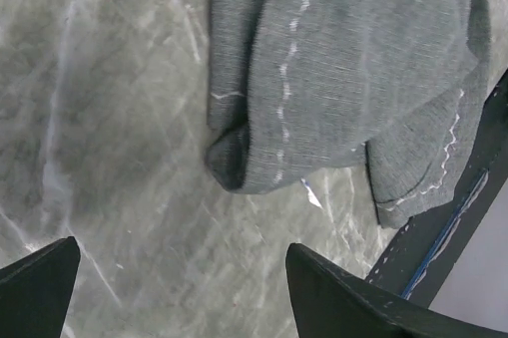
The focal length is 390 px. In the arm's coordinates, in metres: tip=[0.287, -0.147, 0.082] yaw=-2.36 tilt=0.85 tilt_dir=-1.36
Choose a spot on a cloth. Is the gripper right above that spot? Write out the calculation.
Cloth: at (347, 64)
Going straight down, the gripper lands at: (117, 215)
Gap right in the picture ~ 0.122 m
Gap up in the picture ~ 0.083 m
Picture right, in the arm's axes = (cos(yaw), sin(yaw)) = (cos(-2.36), sin(-2.36)) = (-0.710, -0.704)
Picture up, in the arm's axes = (-sin(yaw), cos(yaw)) = (0.704, -0.710)
Move = gap right * picture right + gap up * picture up = 0.122 * (-0.710, -0.704) + 0.083 * (0.704, -0.710) = (-0.028, -0.145) m
Goal = tip + move = (0.287, -0.147) + (-0.028, -0.145) = (0.259, -0.292) m
Length of the move = sqrt((-0.028)**2 + (-0.145)**2) = 0.148 m
Lined up (within 0.02 m)? 0.148 >= 0.02, so no
